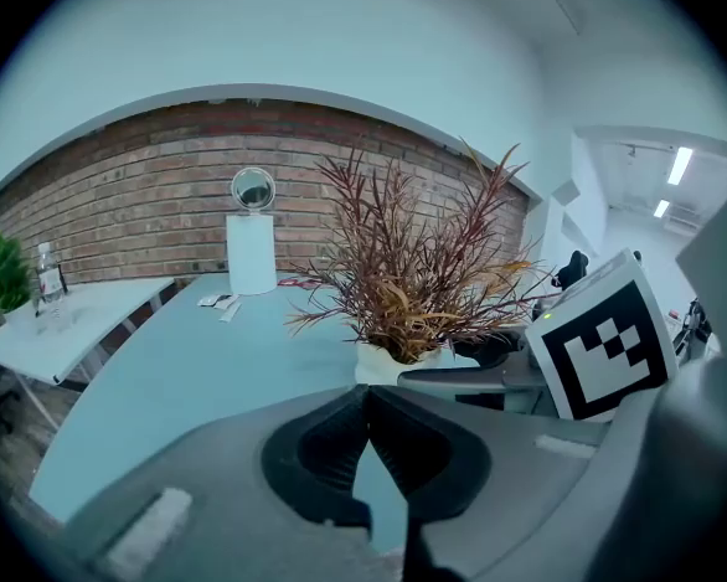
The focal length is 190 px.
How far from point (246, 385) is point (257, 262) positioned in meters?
0.340

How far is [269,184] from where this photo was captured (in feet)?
1.545

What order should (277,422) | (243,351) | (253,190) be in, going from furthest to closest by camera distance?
(253,190) > (243,351) > (277,422)

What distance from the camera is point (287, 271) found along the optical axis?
0.700 metres

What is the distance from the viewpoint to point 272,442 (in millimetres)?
48

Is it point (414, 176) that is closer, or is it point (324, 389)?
point (324, 389)

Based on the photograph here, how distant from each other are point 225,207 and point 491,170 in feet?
4.456

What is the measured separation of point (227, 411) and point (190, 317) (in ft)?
0.933

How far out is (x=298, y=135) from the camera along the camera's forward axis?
55.6 centimetres

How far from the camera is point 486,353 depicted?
17.1cm

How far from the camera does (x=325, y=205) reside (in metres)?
0.687

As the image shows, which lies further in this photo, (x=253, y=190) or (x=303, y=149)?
(x=303, y=149)

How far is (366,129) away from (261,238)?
0.618 meters

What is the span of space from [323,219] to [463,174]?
80.1cm

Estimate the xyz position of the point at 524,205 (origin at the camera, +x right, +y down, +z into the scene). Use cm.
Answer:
(127.7, -69.4, 115.2)

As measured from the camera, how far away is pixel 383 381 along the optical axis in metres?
0.187

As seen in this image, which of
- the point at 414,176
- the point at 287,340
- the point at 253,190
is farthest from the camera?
the point at 414,176

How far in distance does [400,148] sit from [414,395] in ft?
3.046

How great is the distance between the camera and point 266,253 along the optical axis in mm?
464

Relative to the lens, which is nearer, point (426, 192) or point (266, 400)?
point (266, 400)

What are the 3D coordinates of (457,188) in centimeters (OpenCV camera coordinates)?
(50.1, -55.7, 87.7)

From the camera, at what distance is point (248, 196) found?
47.6cm

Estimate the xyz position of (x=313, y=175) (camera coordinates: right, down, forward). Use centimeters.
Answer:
(-18.8, -43.5, 63.1)
